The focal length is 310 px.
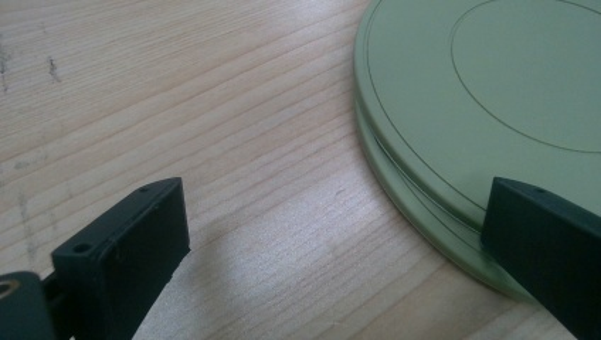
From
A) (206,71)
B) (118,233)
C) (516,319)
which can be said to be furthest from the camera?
(206,71)

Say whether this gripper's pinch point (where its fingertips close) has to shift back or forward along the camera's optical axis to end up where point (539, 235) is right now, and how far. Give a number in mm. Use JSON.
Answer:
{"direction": "back", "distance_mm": 42}

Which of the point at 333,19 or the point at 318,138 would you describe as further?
the point at 333,19

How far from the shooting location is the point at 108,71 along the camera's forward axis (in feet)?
0.478

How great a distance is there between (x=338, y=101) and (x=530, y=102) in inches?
2.89

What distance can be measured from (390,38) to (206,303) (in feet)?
0.422

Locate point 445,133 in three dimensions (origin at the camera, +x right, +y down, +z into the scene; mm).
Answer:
(55, -14, 116)

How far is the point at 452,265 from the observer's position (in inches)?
4.26

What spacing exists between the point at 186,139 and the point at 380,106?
0.269ft

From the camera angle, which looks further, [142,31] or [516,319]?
[142,31]

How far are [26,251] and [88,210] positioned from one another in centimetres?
2.4

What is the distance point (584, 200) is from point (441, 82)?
5.9 cm

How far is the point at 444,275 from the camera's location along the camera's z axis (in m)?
0.106

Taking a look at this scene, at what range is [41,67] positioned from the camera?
5.77 inches

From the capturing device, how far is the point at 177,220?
8.0cm

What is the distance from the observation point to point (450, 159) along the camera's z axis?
11.4 cm

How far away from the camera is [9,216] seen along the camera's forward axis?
0.381ft

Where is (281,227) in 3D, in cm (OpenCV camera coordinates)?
(-0.7, 2.1, 11.5)

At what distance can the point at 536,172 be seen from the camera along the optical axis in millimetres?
99

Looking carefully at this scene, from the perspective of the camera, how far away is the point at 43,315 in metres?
0.046

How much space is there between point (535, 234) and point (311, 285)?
67mm

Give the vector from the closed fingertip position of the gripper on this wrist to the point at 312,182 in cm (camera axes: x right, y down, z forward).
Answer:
(-0.5, -0.3, 0.9)

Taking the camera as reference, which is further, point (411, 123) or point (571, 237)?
point (411, 123)

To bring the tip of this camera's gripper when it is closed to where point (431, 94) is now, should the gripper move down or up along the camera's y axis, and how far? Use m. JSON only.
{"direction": "up", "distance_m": 0.036}

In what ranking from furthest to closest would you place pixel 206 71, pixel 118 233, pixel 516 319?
pixel 206 71 > pixel 516 319 > pixel 118 233

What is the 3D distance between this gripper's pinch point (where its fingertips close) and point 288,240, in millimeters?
23

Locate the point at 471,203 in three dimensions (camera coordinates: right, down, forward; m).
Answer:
(0.055, 0.011, 0.098)
